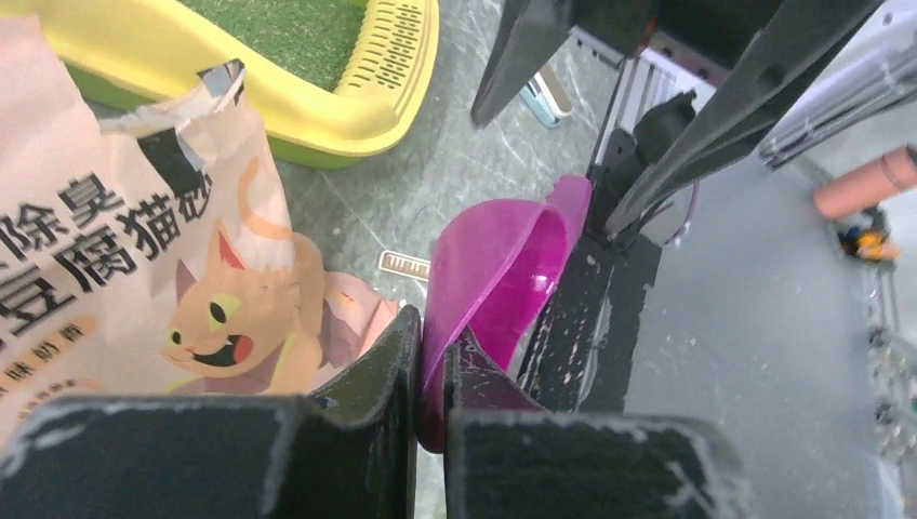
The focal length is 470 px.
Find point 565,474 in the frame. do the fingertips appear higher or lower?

In the frame, the fingertips appear higher than point 565,474.

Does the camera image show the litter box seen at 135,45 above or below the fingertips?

In the camera image, the litter box seen at 135,45 is above the fingertips.

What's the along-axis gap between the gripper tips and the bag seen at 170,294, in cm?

The bag seen at 170,294: 5.9 cm.

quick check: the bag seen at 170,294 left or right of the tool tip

Hmm, left.

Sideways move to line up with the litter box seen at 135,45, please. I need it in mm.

Approximately 230 mm left.

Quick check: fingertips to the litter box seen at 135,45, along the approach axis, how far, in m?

Approximately 0.251 m.

